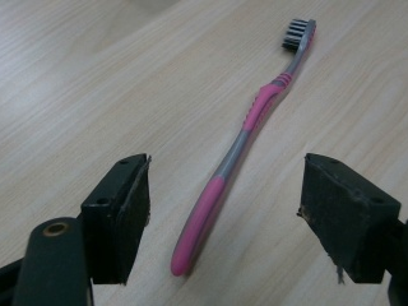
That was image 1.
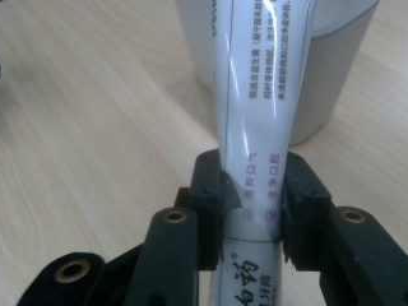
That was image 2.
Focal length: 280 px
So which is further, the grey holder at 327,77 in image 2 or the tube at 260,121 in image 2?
The grey holder.
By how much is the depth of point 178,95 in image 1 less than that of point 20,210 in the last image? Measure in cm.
7 cm.
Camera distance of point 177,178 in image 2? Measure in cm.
24 cm.
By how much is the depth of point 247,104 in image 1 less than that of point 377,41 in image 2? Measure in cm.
11 cm.
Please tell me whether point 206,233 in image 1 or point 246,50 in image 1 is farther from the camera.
Point 246,50 in image 1.
